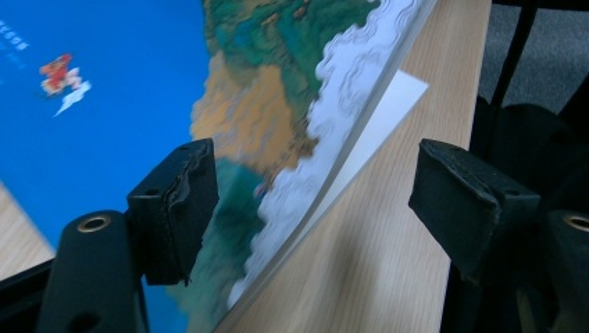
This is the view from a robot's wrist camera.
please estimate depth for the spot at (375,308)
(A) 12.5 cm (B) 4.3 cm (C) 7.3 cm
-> (A) 12.5 cm
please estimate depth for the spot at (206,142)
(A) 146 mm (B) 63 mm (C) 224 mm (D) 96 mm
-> (D) 96 mm
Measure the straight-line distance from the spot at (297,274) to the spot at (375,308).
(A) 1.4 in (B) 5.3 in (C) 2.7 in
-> (A) 1.4 in
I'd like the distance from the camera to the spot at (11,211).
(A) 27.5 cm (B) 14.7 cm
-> (B) 14.7 cm
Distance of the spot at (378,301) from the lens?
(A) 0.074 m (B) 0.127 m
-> (B) 0.127 m
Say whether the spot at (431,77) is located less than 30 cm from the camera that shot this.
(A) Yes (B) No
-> (A) Yes
